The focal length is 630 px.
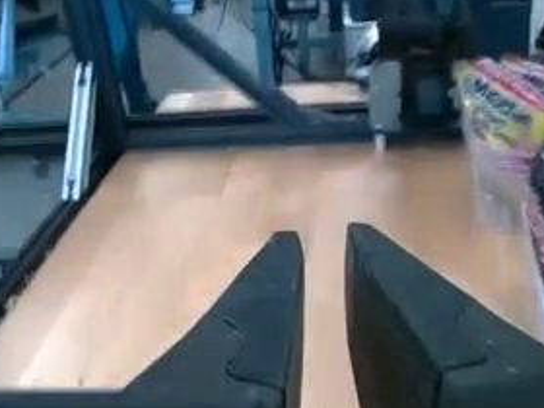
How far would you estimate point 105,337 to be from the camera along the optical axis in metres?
0.462

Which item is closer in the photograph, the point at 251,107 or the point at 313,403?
the point at 313,403

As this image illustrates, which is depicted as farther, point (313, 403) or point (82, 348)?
point (82, 348)

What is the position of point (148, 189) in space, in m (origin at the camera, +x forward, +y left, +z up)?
(0.656, 0.129, 0.016)

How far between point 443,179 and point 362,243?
53.6cm

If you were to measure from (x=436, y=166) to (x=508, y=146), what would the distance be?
0.149 meters

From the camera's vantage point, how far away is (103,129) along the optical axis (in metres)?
0.716

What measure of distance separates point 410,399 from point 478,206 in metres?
0.498

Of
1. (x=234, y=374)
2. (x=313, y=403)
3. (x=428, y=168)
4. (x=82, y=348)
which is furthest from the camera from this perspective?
(x=428, y=168)

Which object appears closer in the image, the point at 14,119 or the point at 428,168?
the point at 428,168

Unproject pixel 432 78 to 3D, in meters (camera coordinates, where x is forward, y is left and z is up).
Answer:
(0.658, -0.167, 0.132)

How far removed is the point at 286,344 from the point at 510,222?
0.493m

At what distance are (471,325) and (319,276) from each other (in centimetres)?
43.0

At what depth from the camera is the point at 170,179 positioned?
673 mm

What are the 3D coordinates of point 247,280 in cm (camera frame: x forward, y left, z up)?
(8.5, 0.3, -1.0)

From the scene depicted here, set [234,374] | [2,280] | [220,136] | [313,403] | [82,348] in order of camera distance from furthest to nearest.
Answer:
1. [220,136]
2. [2,280]
3. [82,348]
4. [313,403]
5. [234,374]

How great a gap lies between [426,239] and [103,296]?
0.267 m

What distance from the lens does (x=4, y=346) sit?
0.464m

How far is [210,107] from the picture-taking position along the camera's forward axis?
80.8 centimetres

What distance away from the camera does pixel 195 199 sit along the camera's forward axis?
628 mm

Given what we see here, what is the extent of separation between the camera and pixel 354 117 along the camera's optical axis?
2.305ft

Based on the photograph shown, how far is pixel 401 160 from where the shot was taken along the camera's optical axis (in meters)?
0.651

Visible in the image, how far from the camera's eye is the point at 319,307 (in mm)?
469
